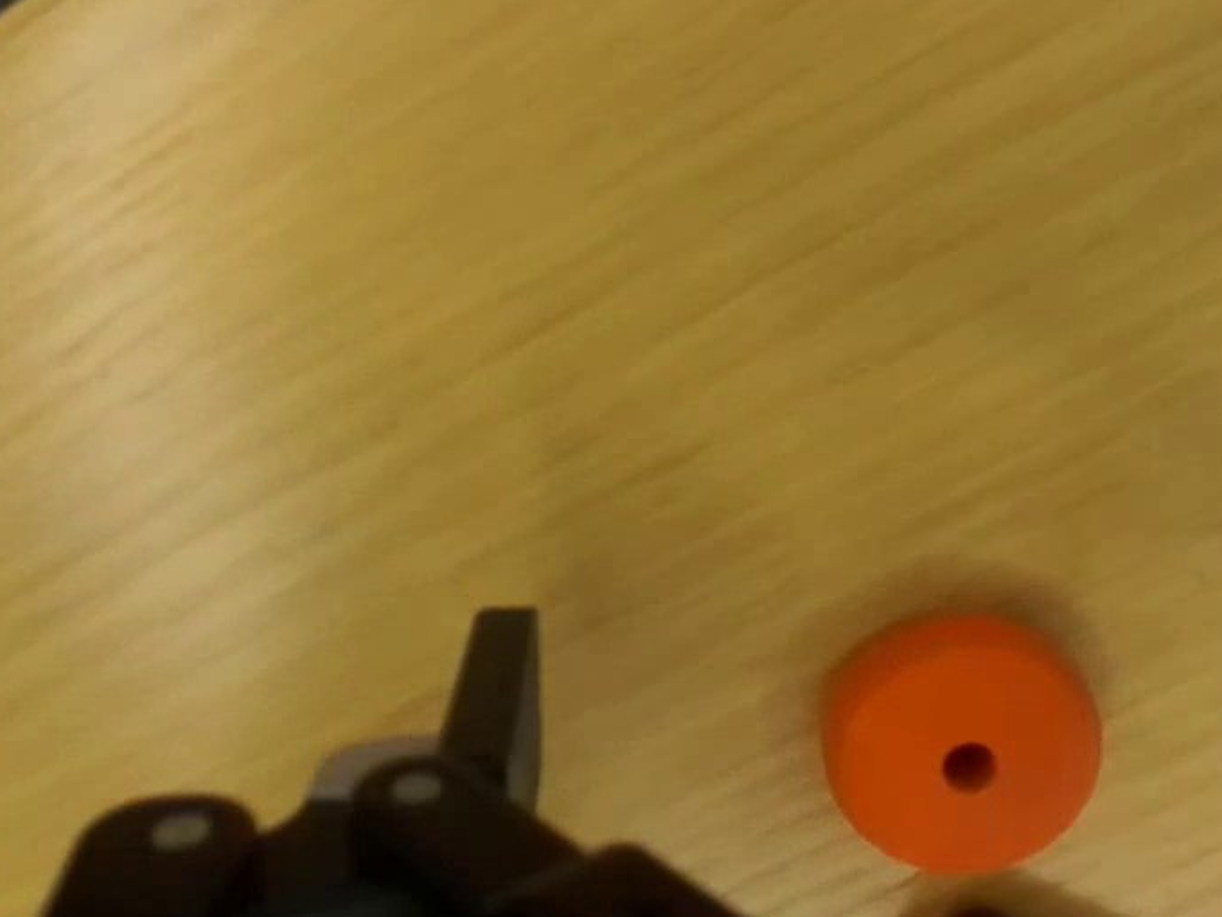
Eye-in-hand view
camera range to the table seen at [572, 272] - 165 mm.
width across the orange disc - 37 mm.
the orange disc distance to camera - 173 mm.
